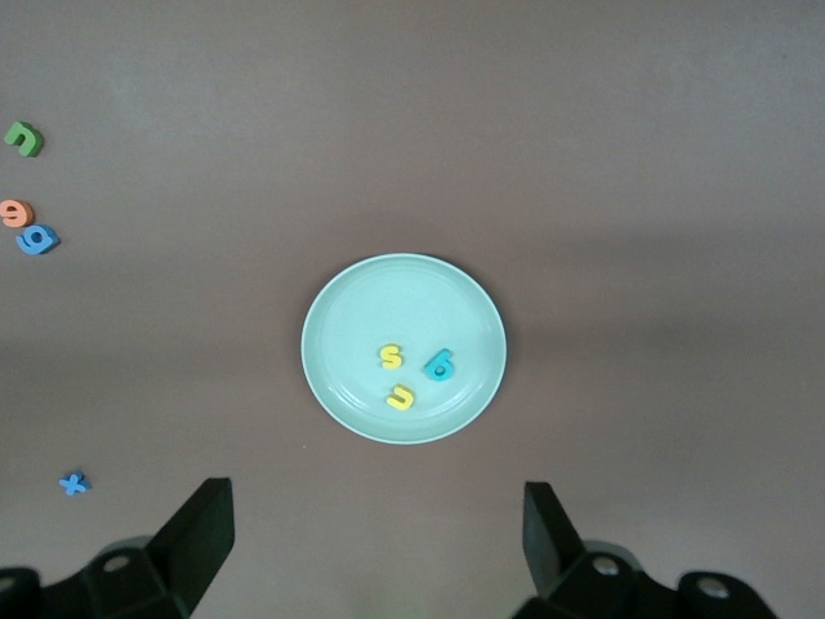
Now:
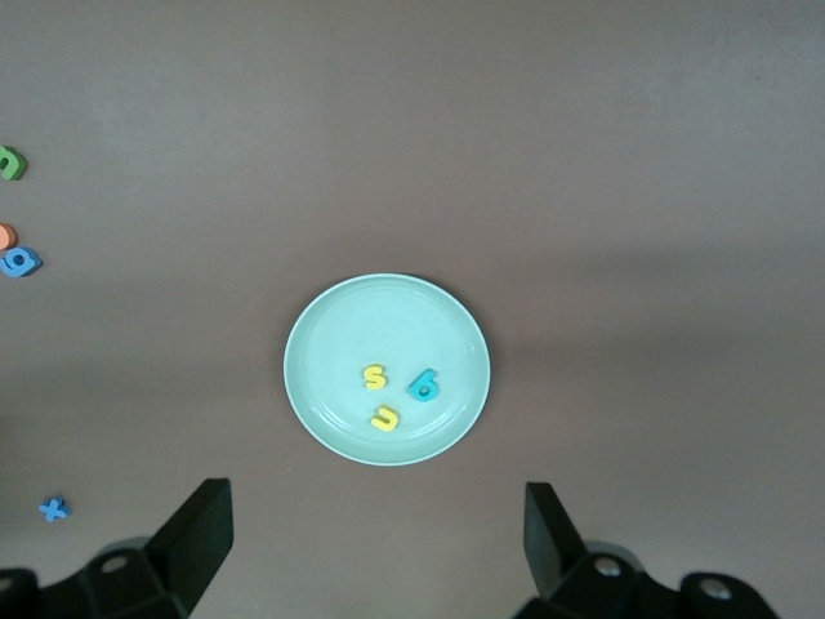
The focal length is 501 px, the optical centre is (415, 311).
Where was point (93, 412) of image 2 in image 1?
[111, 389]
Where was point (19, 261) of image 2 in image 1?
[37, 238]
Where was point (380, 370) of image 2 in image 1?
[397, 350]
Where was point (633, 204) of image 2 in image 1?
[653, 185]
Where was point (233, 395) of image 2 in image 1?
[250, 373]
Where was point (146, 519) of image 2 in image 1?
[163, 494]
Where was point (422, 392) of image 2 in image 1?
[437, 372]
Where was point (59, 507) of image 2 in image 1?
[79, 481]
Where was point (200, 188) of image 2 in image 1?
[218, 166]
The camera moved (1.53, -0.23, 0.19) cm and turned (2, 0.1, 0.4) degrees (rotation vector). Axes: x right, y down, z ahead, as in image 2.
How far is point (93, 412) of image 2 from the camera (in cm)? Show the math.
In image 1: (111, 389)
Lens distortion: small
Corrected for the turn = (111, 389) rotated by (-2, -0.1, -0.4) degrees = (109, 409)
Disparity in x = 109 - 93 = 16 px
Pixels from centre = 109 - 415 = -306 px
Depth = (focal length * move right - pixels from centre * move ahead) / disparity = (501 * 1.53 - (-306) * 0.19) / 16 = (766.53 - (-58.14)) / 16 = 824.67 / 16 = 51.5 cm
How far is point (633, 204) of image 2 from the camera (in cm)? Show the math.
In image 1: (653, 185)
Lens distortion: small
Corrected for the turn = (653, 185) rotated by (-2, -0.1, -0.4) degrees = (649, 202)
Disparity in x = 649 - 633 = 16 px
Pixels from centre = 649 - 415 = 234 px
Depth = (focal length * move right - pixels from centre * move ahead) / disparity = (501 * 1.53 - 234 * 0.19) / 16 = (766.53 - 44.46) / 16 = 722.07 / 16 = 45.1 cm
